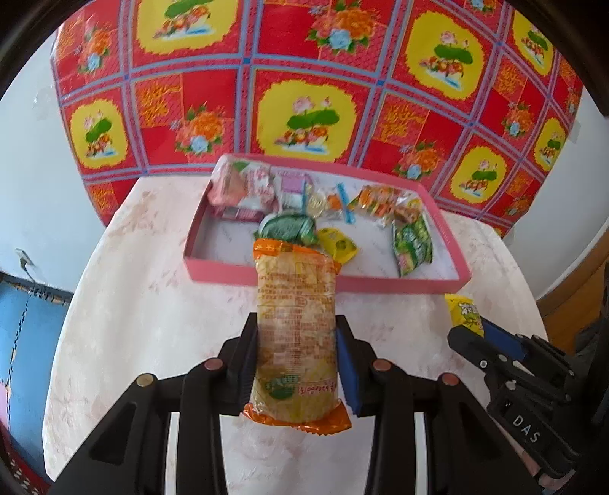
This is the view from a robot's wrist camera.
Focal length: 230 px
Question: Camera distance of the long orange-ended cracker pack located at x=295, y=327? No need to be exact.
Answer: Somewhere near 0.10 meters.

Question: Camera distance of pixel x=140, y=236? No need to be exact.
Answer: Somewhere near 0.21 meters.

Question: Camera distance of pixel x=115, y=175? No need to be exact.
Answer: Somewhere near 0.26 meters.

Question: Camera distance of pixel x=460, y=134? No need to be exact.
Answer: Somewhere near 0.23 meters.

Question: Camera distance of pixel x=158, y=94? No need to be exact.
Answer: Somewhere near 0.19 meters.

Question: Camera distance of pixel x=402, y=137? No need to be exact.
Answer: Somewhere near 0.25 meters.

